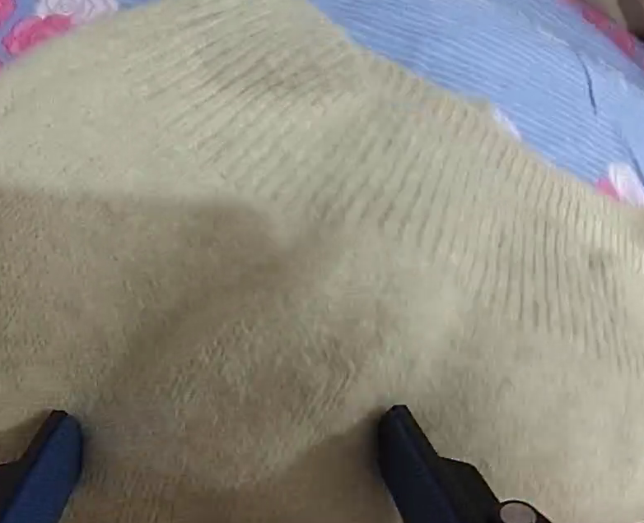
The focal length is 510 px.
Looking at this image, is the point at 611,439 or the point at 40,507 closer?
the point at 40,507

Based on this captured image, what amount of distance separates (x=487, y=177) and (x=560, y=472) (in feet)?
0.325

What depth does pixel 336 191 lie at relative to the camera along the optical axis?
0.145 m

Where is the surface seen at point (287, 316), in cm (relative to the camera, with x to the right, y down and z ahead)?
(-0.8, 1.3, 12.1)

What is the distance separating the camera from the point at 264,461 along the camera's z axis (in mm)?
106

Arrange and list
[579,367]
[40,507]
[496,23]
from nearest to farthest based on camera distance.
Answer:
[40,507], [579,367], [496,23]

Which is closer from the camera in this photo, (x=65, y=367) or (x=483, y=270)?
(x=65, y=367)

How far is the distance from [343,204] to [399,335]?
0.040m

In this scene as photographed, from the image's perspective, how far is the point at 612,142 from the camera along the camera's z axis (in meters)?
0.280

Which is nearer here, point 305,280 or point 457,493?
point 457,493

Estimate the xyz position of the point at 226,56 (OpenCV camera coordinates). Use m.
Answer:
(-0.030, -0.069, 0.157)

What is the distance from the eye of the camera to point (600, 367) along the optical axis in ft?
0.478

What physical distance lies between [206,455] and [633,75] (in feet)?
1.426

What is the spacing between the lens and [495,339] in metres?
0.138

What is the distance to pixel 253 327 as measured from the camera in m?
0.117

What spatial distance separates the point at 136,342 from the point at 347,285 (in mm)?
54

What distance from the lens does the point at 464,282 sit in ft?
0.471

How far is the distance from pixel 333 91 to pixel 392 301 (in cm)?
7.7

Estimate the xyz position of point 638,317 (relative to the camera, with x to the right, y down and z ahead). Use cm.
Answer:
(12.0, 1.9, 16.2)

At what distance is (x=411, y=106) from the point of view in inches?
6.92

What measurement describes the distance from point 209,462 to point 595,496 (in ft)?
0.371

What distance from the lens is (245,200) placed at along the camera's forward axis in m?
0.136

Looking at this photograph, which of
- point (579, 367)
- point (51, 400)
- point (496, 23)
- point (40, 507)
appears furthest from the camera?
point (496, 23)
